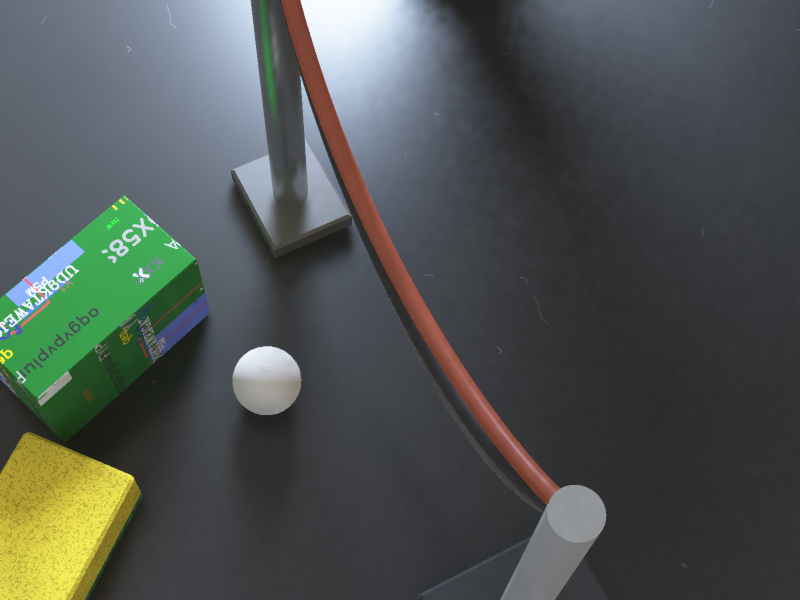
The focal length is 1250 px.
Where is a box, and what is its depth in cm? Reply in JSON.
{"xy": [97, 317], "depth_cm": 73.3}
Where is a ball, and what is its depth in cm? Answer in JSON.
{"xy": [266, 380], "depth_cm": 75.8}
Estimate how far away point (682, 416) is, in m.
0.801
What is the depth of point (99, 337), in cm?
72.8
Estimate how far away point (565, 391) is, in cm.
80.5
